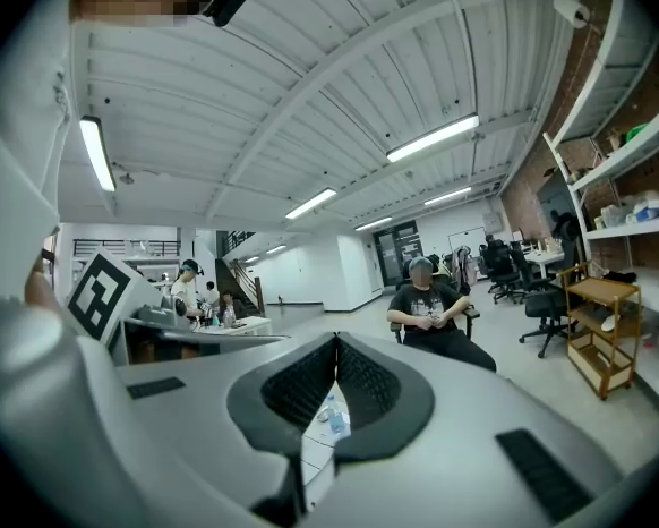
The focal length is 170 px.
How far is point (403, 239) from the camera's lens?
4.975m

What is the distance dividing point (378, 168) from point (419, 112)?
1.233 meters

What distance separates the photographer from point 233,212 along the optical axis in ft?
11.067

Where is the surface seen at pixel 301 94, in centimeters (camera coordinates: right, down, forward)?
(-25.5, -141.4, 104.6)

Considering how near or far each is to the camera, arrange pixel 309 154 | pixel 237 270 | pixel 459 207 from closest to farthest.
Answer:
pixel 309 154
pixel 459 207
pixel 237 270

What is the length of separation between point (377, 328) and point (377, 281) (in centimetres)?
272.3

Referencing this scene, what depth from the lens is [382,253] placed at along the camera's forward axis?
212.58 inches

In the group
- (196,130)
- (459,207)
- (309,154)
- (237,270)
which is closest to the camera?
(196,130)

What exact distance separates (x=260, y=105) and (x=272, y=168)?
3.469 ft

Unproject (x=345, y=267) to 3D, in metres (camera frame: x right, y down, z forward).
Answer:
(0.478, 0.119, 4.992)

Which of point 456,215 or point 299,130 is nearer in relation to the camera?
point 299,130

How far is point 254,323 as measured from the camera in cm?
197.7

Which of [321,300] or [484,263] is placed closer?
[484,263]

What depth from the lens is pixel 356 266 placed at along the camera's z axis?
5.371 metres

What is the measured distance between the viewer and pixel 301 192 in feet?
10.308

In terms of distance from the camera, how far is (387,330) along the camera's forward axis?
294.8 cm

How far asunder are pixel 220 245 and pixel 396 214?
6217mm

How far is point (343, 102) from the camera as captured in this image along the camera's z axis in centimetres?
133.5

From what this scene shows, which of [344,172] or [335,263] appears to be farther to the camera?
[335,263]

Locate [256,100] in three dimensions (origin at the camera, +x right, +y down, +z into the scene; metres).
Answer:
(-0.725, -1.538, 1.152)

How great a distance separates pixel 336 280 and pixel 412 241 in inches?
101.91

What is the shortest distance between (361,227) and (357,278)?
158.9cm

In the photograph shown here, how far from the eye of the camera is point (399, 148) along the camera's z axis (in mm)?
1690
